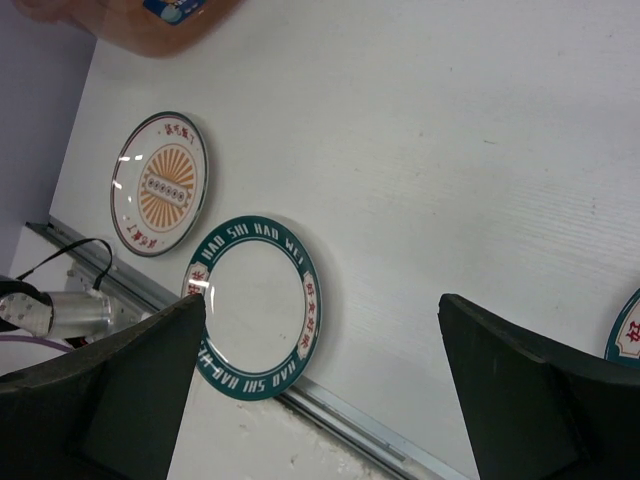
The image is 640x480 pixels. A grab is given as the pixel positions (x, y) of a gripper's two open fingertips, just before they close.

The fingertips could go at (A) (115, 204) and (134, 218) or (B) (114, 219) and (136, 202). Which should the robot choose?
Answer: B

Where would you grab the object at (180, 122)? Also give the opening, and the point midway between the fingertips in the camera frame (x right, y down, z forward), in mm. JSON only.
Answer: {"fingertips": [[193, 180], [222, 190]], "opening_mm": 57, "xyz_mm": [-148, -72, 494]}

